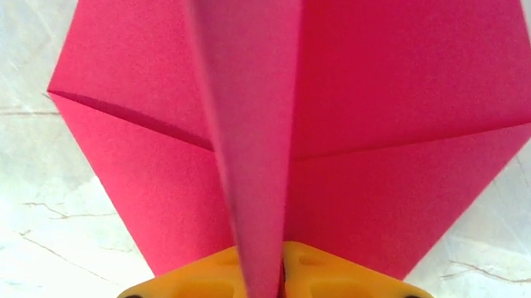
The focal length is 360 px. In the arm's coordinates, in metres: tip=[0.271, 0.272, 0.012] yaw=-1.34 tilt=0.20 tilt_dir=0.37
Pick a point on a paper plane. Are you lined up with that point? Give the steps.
Paper plane: pixel (389, 87)
Going straight down, the gripper lands at: (273, 255)
Offset right in the picture: about 0.027 m
Offset up in the picture: about 0.045 m
Picture right, in the arm's axes = (cos(yaw), sin(yaw)) = (cos(-1.34), sin(-1.34)) = (0.229, -0.973)
Picture up, in the arm's axes = (-sin(yaw), cos(yaw)) = (0.973, 0.229)
Move = offset right * picture right + offset up * picture up = 0.027 * (0.229, -0.973) + 0.045 * (0.973, 0.229) = (0.050, -0.016) m
Target = tip + move = (0.271, 0.272) + (0.050, -0.016) = (0.321, 0.256) m
Distance to move = sqrt(0.050^2 + (-0.016)^2) = 0.052 m
Lined up (within 0.02 m)? 0.052 >= 0.02, so no
